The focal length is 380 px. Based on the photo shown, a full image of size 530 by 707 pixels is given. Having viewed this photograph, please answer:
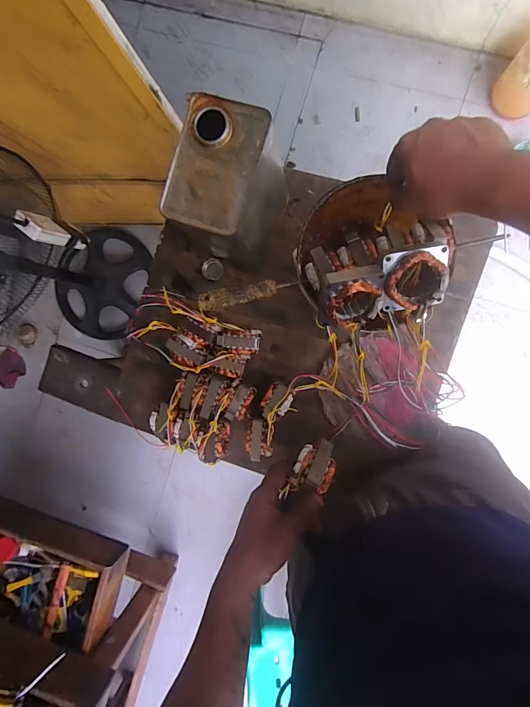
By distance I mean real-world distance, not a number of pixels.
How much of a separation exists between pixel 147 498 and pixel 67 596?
46.3 cm

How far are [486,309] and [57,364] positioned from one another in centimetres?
138.7

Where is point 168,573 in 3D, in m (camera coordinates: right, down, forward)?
(-0.351, 0.799, 1.367)

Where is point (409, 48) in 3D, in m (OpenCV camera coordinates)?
(0.499, -1.054, 1.301)

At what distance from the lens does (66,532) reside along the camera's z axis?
1.063 metres

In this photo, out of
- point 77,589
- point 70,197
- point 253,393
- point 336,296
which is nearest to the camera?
point 336,296

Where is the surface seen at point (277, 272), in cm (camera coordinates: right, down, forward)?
(2.3, -14.8, 69.0)

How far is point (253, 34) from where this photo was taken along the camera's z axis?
139.4 cm

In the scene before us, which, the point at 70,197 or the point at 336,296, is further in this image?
the point at 70,197

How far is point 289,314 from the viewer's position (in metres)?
0.704

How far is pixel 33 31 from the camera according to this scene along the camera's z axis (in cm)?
50.2

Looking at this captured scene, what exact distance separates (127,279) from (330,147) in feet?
2.978

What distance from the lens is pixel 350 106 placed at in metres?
1.343

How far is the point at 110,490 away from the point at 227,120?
152.7 centimetres

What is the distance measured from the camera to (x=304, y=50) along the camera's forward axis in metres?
1.351

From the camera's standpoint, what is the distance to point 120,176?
3.201 feet

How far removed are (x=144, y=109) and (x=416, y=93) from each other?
110.6 cm

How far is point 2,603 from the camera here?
109.8cm

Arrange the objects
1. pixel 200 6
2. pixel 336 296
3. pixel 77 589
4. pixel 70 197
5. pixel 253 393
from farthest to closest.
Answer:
pixel 200 6, pixel 70 197, pixel 77 589, pixel 253 393, pixel 336 296

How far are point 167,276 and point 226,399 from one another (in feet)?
0.878

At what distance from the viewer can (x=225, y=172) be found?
0.469m

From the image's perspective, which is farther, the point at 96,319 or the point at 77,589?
the point at 96,319

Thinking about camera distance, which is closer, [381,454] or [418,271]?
[418,271]
